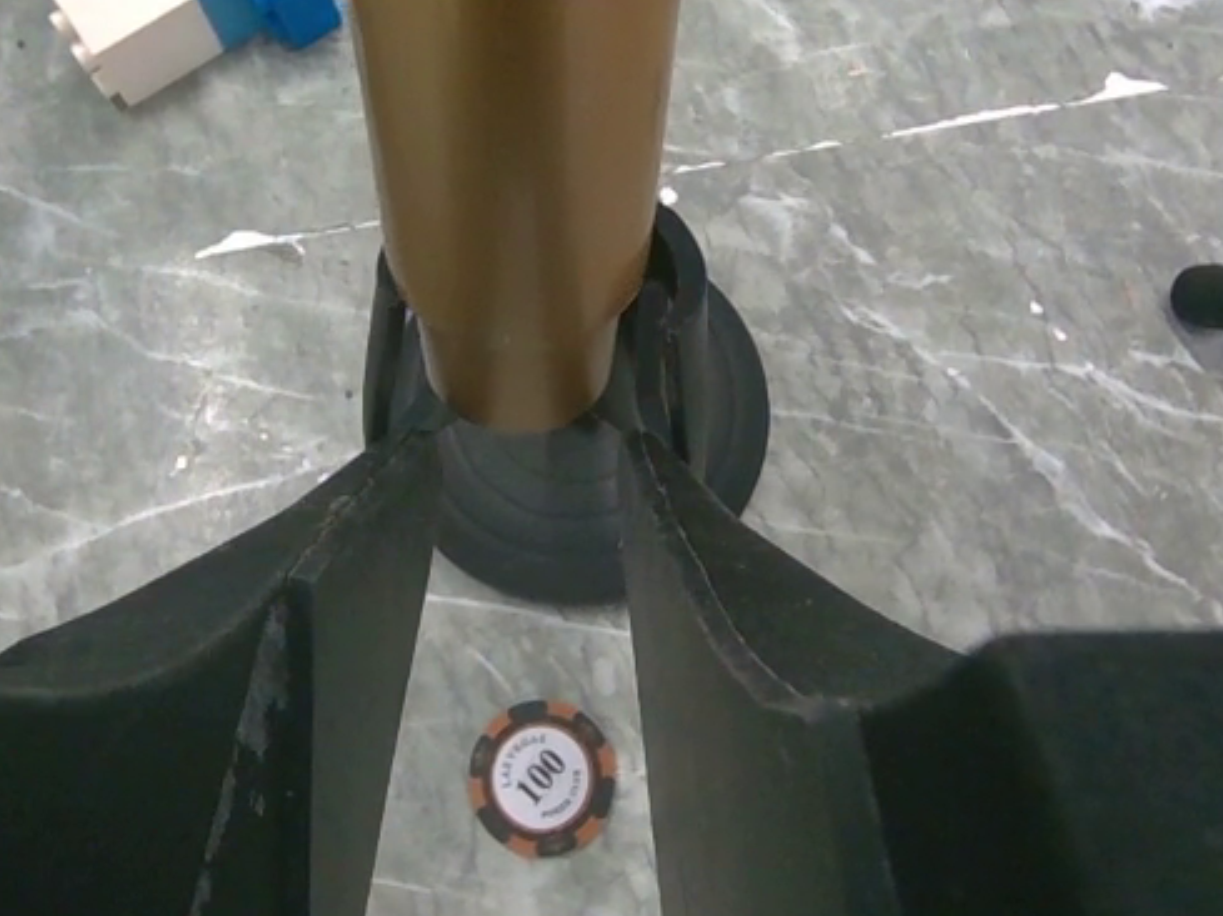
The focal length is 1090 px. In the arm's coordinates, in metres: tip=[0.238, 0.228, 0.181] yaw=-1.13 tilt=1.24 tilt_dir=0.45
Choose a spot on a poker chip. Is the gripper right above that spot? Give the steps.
Poker chip: at (541, 754)
Going straight down, the gripper lands at: (551, 609)
Error right in the image ≈ -0.002 m
Error up in the image ≈ -0.039 m
Image right, in the arm's axes = (cos(yaw), sin(yaw)) = (cos(-1.13), sin(-1.13)) = (0.427, -0.904)
Image up, in the arm's axes = (-sin(yaw), cos(yaw)) = (0.904, 0.427)
Move = error right × image right + error up × image up = -0.002 × (0.427, -0.904) + (-0.039) × (0.904, 0.427) = (-0.036, -0.015) m
Goal = tip + move = (0.238, 0.228) + (-0.036, -0.015) = (0.202, 0.213) m
Length of the move = √((-0.036)² + (-0.015)²) = 0.039 m
Lined up (within 0.02 m)? 0.039 ≥ 0.02, so no
